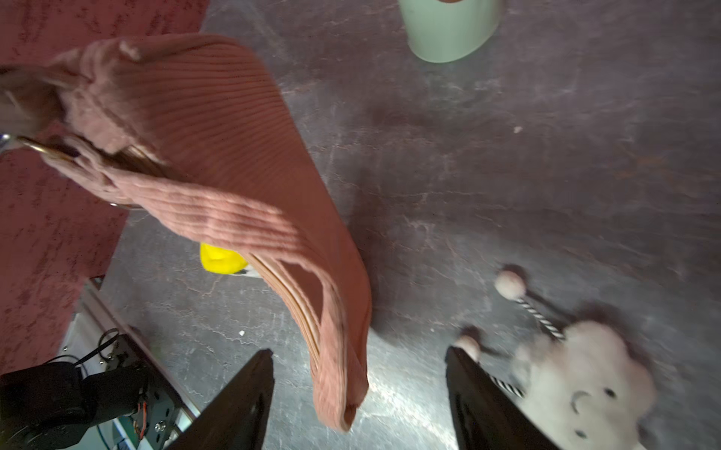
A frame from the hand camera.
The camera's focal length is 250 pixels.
Q: Find the depth of point (308, 379). Measure in centimetres. Just the number.
A: 29.1
Q: How much farther off is point (215, 300) than point (213, 420)? Measure in centimetres. Just the number.
A: 31.5
Q: ok so point (575, 357) and point (635, 23), which one is further away from the camera in this shot
A: point (635, 23)
Q: the camera and point (357, 153) more than 20 cm apart? Reply YES or NO.
A: YES
Q: What distance is point (177, 398) from the camera at? Measure in centimetres. Just the number.
A: 36.7
